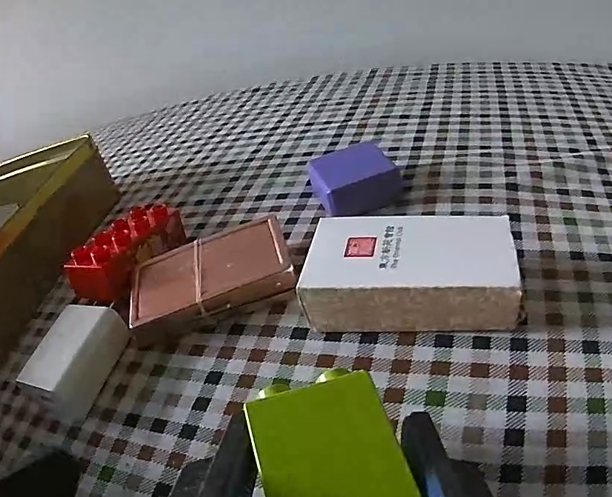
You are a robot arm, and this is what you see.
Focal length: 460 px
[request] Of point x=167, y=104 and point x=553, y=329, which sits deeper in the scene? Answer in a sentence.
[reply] My answer is point x=167, y=104.
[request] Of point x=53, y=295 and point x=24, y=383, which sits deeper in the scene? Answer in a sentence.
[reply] My answer is point x=53, y=295.
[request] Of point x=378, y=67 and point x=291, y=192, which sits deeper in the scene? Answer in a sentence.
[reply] My answer is point x=378, y=67.
